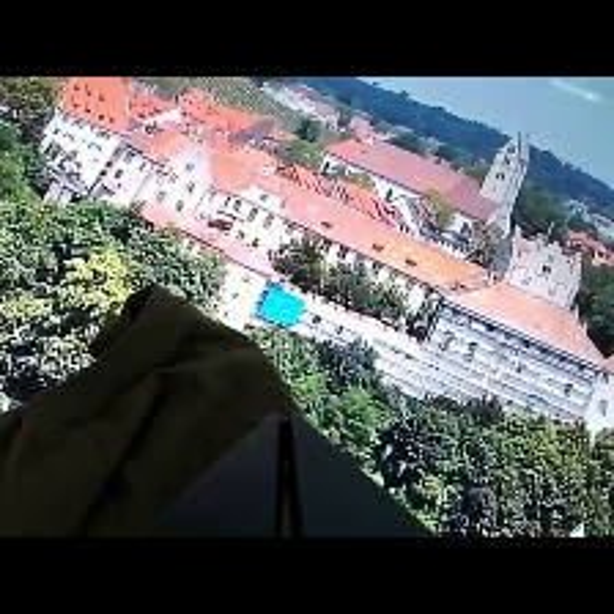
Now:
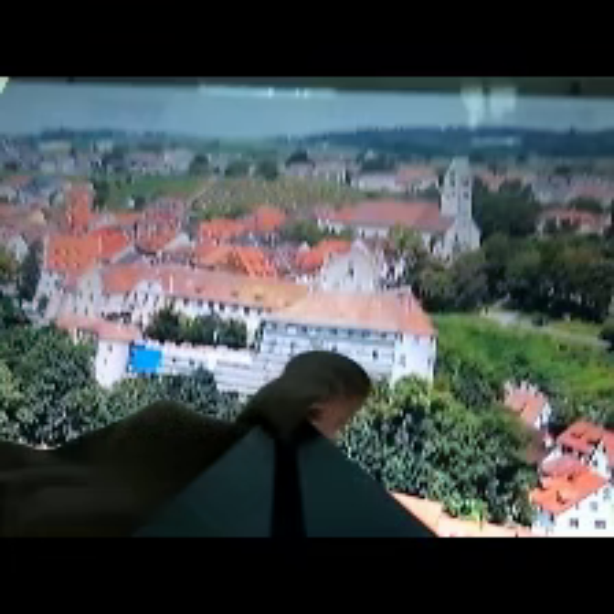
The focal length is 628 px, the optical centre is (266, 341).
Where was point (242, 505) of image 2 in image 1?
on the gripper
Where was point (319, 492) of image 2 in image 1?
on the gripper
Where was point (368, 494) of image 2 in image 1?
on the gripper
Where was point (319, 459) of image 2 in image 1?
on the gripper
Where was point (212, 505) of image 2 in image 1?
on the gripper
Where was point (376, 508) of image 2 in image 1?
on the gripper
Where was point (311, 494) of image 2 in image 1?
on the gripper
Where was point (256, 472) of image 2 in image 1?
on the gripper
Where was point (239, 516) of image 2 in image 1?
on the gripper
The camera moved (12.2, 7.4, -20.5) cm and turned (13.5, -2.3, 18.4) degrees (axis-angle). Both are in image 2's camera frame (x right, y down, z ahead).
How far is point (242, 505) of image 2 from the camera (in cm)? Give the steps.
Match in image 1: it moves with the camera, so can't triangulate
Depth by eye ≈ 11.2 cm
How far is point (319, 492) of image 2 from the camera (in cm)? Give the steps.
Match in image 1: it moves with the camera, so can't triangulate
Depth by eye ≈ 11.8 cm
